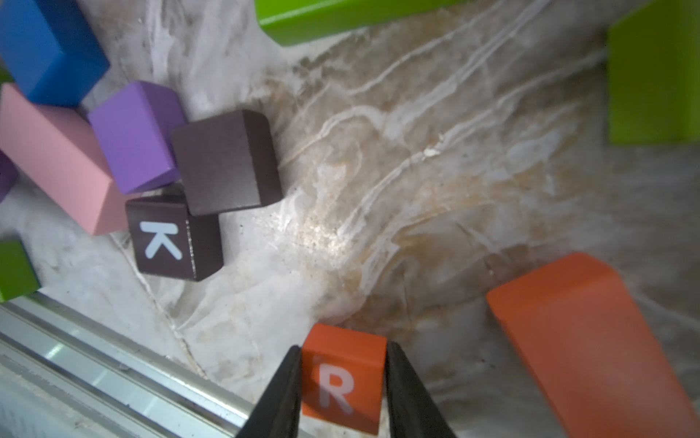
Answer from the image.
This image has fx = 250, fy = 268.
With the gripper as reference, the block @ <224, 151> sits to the left.
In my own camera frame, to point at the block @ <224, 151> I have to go up.
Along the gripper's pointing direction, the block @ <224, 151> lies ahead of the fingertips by 1.6 cm.
